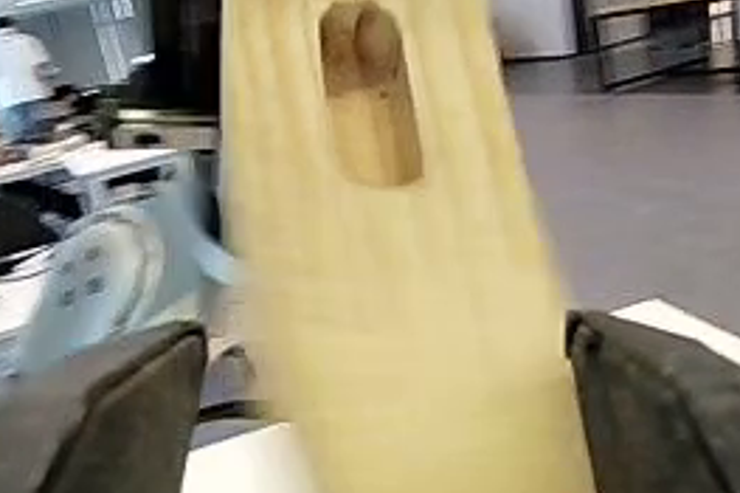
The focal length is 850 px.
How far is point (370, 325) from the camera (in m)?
0.10
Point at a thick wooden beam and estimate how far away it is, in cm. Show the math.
Location: (403, 308)
Opposite edges: (250, 297), (542, 237)
Span in pixels = sqrt((542 - 250)**2 + (297 - 237)**2) = 298 px
Physical span ~ 3.8 cm
Distance = focal length * physical span / span in pixels = 850 * 3.8 / 298 = 10.8 cm
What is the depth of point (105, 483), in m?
0.07
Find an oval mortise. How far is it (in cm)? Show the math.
Location: (358, 35)
Opposite edges: (326, 100), (409, 87)
Span in pixels = sqrt((409 - 326)**2 + (100 - 87)**2) = 84 px
Physical span ~ 1.2 cm
Distance = focal length * physical span / span in pixels = 850 * 1.2 / 84 = 12.1 cm
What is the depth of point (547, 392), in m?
0.10
